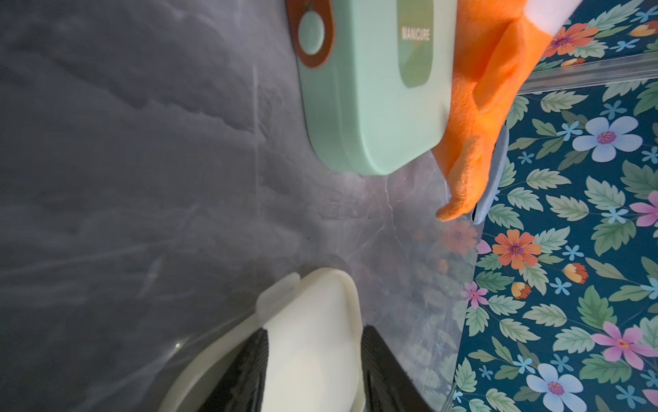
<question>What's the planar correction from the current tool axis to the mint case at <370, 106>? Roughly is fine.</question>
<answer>The lateral and vertical move bringing the gripper in line with the mint case at <370, 106> is 19mm right and 80mm up.</answer>
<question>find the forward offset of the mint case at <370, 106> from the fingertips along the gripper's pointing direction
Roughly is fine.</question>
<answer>The forward offset of the mint case at <370, 106> from the gripper's fingertips along the gripper's pointing direction is 31mm.</answer>
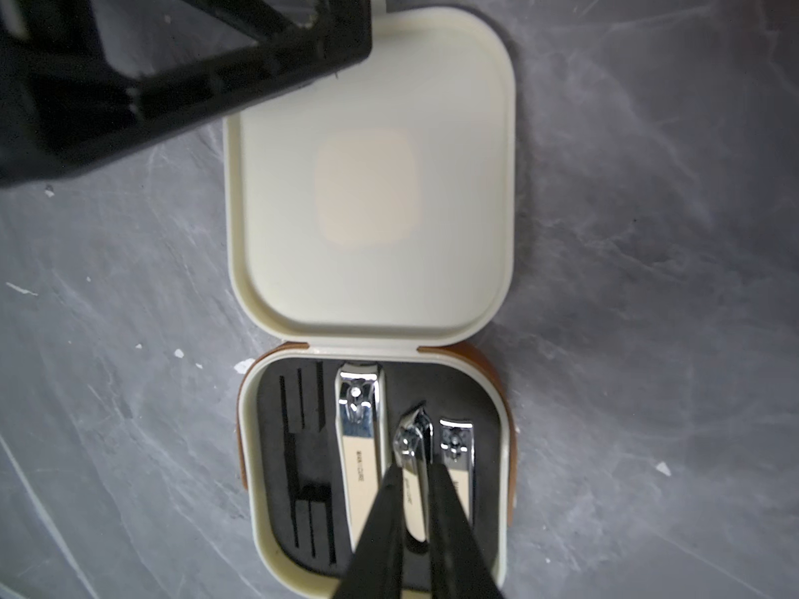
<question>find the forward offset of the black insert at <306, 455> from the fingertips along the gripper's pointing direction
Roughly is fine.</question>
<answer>The forward offset of the black insert at <306, 455> from the gripper's fingertips along the gripper's pointing direction is 35mm.</answer>
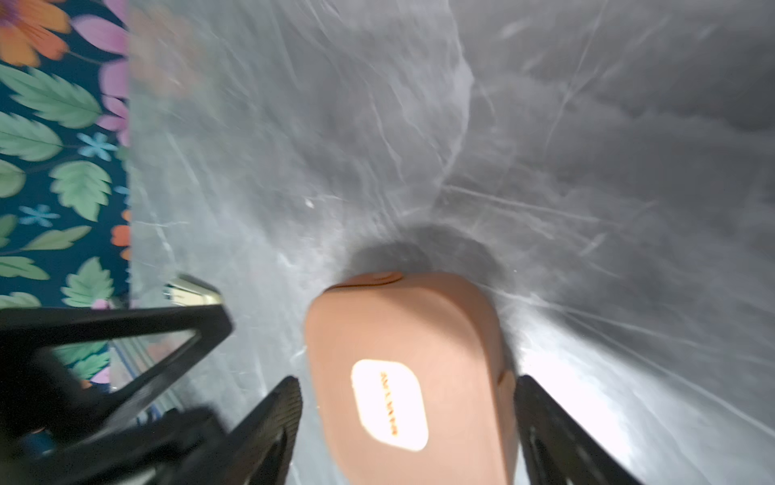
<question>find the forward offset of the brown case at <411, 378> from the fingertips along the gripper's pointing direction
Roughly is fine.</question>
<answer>The forward offset of the brown case at <411, 378> from the gripper's fingertips along the gripper's pointing direction is 19mm.</answer>
